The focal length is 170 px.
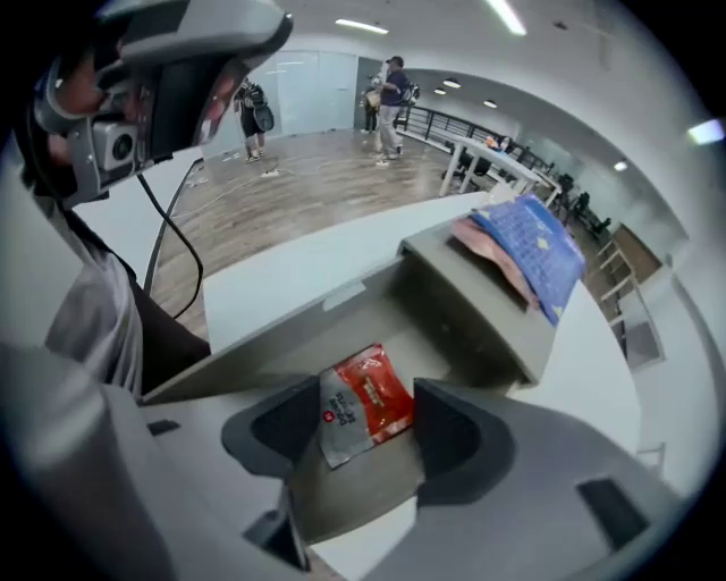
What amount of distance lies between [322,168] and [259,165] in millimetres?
1130

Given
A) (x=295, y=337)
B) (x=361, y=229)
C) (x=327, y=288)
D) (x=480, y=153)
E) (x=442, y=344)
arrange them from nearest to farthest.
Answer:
(x=295, y=337), (x=442, y=344), (x=327, y=288), (x=361, y=229), (x=480, y=153)

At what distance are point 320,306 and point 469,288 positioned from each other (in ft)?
0.281

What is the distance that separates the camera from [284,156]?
2283 millimetres

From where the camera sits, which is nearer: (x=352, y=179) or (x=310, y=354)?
(x=310, y=354)

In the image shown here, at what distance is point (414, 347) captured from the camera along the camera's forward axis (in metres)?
0.129

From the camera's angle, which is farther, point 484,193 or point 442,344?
point 484,193

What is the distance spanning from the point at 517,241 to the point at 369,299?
0.120 m

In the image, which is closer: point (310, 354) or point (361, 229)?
point (310, 354)

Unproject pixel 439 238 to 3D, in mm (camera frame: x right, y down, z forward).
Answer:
(50, -38, 106)

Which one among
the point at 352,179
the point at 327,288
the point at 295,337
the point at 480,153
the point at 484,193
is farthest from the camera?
the point at 352,179

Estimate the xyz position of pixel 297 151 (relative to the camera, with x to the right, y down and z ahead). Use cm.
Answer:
(-120.9, -258.1, 242.9)

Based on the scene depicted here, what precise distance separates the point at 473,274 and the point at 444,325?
0.196 feet

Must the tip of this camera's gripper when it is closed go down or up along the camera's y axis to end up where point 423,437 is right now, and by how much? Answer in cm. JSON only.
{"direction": "down", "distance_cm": 2.4}

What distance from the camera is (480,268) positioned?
96mm

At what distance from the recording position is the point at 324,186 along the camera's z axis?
1.730 metres

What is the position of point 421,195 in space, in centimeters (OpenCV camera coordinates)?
(67.1, -118.2, 181.9)

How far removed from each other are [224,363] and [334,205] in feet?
5.655

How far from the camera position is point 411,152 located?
9.324 feet

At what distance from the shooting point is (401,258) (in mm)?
109

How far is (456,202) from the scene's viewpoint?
284 millimetres

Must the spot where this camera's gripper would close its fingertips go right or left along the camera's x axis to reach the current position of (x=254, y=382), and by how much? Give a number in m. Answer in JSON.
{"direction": "left", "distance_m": 0.076}

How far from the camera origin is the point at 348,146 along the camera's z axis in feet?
8.855

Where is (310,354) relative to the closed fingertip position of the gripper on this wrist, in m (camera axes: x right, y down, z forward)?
(-0.034, -0.008, 0.015)

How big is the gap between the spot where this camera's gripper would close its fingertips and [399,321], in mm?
58

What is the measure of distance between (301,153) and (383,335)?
3497mm

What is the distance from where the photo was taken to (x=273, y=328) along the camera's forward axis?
8.7 centimetres
